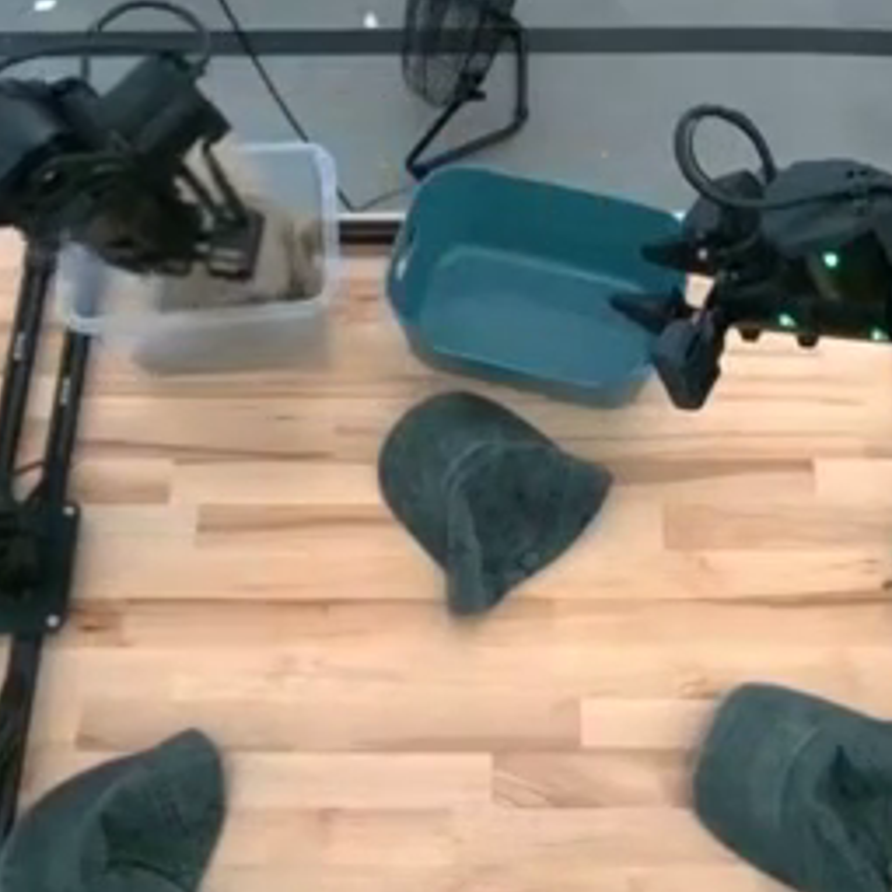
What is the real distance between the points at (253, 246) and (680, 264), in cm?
31.3
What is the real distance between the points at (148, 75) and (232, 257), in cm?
15.2
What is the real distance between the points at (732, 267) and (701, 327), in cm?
4.9
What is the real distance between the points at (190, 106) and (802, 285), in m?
0.41
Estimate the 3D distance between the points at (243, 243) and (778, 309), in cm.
38.6
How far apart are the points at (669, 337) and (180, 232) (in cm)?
37.8
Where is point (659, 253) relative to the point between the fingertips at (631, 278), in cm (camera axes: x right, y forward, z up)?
2.0, 0.0, 1.8
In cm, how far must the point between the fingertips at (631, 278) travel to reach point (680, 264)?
3.7
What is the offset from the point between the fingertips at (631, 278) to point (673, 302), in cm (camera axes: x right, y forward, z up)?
1.7, -7.8, -2.4
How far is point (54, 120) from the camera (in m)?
0.67
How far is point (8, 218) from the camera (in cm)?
67.4
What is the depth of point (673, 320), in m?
0.71
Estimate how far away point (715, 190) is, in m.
0.69
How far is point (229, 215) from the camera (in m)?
0.82
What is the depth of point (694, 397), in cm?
70.7
